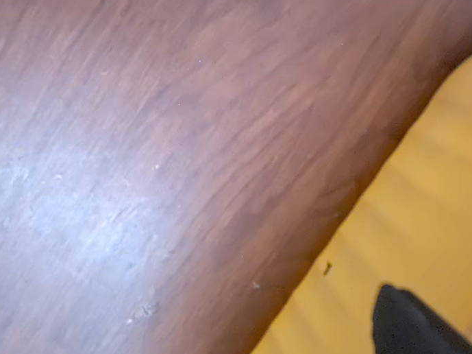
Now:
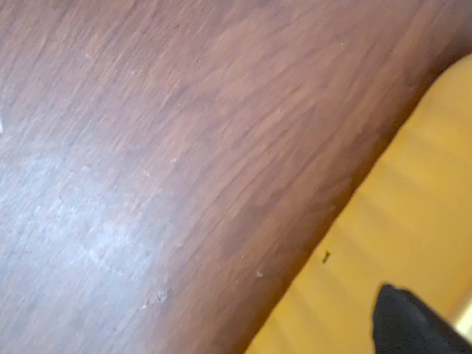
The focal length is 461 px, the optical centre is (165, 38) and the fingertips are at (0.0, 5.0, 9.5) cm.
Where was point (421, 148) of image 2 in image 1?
[431, 151]
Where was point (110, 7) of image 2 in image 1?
[75, 3]
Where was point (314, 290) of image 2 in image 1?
[314, 304]
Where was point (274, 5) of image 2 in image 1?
out of view
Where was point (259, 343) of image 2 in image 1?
out of view
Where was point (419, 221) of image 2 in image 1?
[428, 231]
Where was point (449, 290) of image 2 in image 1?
[466, 304]
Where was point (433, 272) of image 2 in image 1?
[445, 285]
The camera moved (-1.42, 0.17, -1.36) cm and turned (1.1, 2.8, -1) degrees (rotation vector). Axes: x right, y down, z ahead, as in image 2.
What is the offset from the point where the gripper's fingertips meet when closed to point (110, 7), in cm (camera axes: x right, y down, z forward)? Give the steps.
Match in image 1: (75, 3)
Lens distortion: small
With the camera's turn undone = (75, 3) rotated by (-1.1, -2.8, 1) degrees = (52, 10)
Shift in x = 52 - 110 = -58 px
Pixels from centre = 52 - 165 = -113 px
Depth = (focal length · move right - pixels from centre · move ahead) / shift = (461 · (-1.42) - (-113) · (-1.36)) / (-58) = (-654.62 - 153.68) / (-58) = -808.3 / (-58) = 13.9 cm
Right of the camera = (x - centre x) · depth / focal length = (110 - 165) · 13.9 / 461 = -1.7 cm
Down from the camera = (y - centre y) · depth / focal length = (7 - 38) · 13.9 / 461 = -0.9 cm
Offset = (right, down, depth) - fingertips = (-1.7, -0.9, 13.9) - (0.0, 5.0, 9.5) = (-1.7, -5.9, 4.4) cm
Between the fingers? no
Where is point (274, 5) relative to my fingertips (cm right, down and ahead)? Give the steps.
Match in image 1: out of view, so can't triangulate
Depth by eye ≈ 16.0 cm
Right of the camera = (x - centre x) · depth / focal length = (274 - 165) · 16.0 / 461 = 3.8 cm
Down from the camera = (y - centre y) · depth / focal length = (5 - 38) · 16.0 / 461 = -1.1 cm
Offset = (right, down, depth) - fingertips = (3.8, -1.1, 16.0) - (0.0, 5.0, 9.5) = (3.8, -6.1, 6.5) cm
Between the fingers? no
